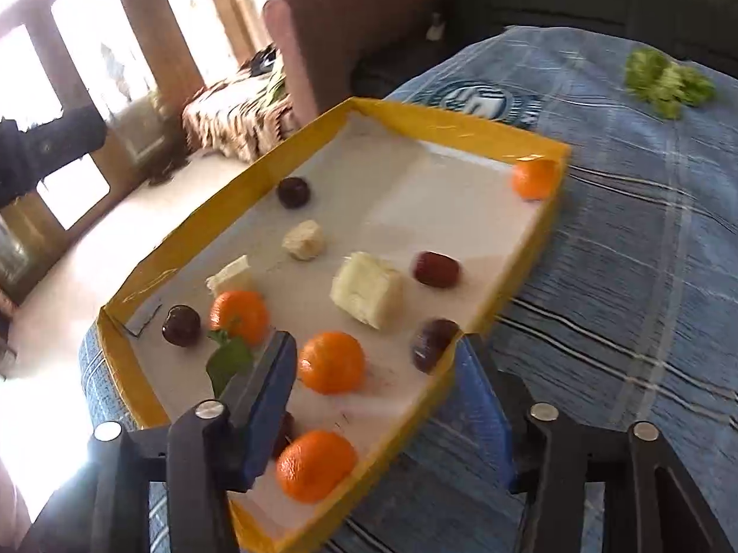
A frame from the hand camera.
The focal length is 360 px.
A rope from the camera is just long enough to reach the dark fruit @ (180, 327). Would it reach the orange @ (319, 460) too? Answer in JSON. -> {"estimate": "yes"}
If the robot clears objects from right to left in the image, which does it pick first, the orange @ (319, 460) or the dark fruit @ (180, 327)? Answer in JSON. -> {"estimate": "the orange"}
If something were placed exactly halfway between the dark fruit @ (180, 327) and the orange @ (319, 460), would it appear to the right of the dark fruit @ (180, 327)? Answer in JSON. -> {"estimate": "yes"}
A gripper starting at the camera moves straight at a fixed speed. Which of the orange @ (319, 460) or the pale fruit chunk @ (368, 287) takes less time to reach? Answer in JSON. -> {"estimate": "the orange"}
